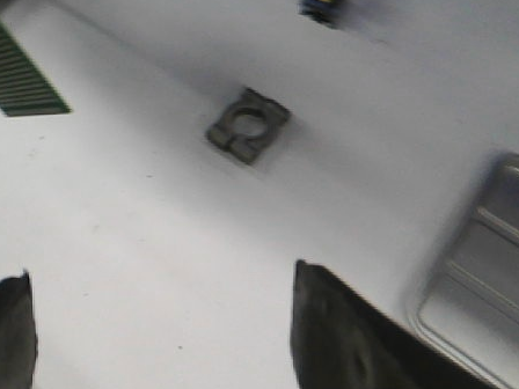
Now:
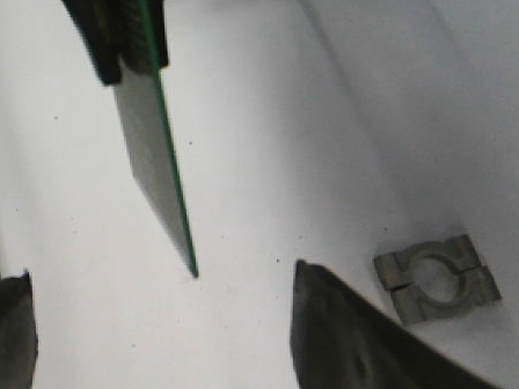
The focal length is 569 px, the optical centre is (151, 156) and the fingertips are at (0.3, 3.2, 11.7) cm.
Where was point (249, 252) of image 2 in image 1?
[127, 182]
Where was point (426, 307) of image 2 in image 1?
[253, 143]
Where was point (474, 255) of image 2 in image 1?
[260, 96]
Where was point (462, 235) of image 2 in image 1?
[247, 90]
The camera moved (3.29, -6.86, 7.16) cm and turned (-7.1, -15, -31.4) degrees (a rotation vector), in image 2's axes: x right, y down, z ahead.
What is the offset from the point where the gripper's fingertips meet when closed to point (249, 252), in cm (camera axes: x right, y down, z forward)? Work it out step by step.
Same point in image 1: (127, 182)
Lens distortion: small
Corrected for the turn = (127, 182) rotated by (7.1, 15, 31.4) degrees = (280, 138)
Shift in y = 138 - 252 = -114 px
Pixels from centre = 138 - 156 = -18 px
Depth = (focal length * move down - pixels from centre * move ahead) / shift = (569 * (-6.86) - (-18) * 7.16) / (-114) = (-3903.34 - (-128.88)) / (-114) = -3774.46 / (-114) = 33.1 cm
Right of the camera = (x - centre x) * depth / focal length = (249 - 151) * 33.1 / 569 = 5.7 cm
Down from the camera = (y - centre y) * depth / focal length = (252 - 156) * 33.1 / 569 = 5.6 cm
From the fingertips = (right, down, depth) - fingertips = (5.7, 5.6, 33.1) - (0.3, 3.2, 11.7) = (5.4, 2.4, 21.4) cm
Would closing now pinch that exact spot? no
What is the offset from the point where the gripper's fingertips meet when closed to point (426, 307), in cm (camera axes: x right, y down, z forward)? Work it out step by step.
Same point in image 1: (253, 143)
Lens distortion: small
Corrected for the turn = (253, 143) rotated by (7.1, 15, 31.4) degrees = (422, 174)
Shift in y = 174 - 307 = -133 px
Pixels from centre = 174 - 156 = 18 px
Depth = (focal length * move down - pixels from centre * move ahead) / shift = (569 * (-6.86) - 18 * 7.16) / (-133) = (-3903.34 - 128.88) / (-133) = -4032.22 / (-133) = 30.3 cm
Right of the camera: about 14.5 cm
Down from the camera: about 7.9 cm
From the fingertips = (right, down, depth) - fingertips = (14.5, 7.9, 30.3) - (0.3, 3.2, 11.7) = (14.2, 4.7, 18.6) cm
Would closing now pinch that exact spot? no
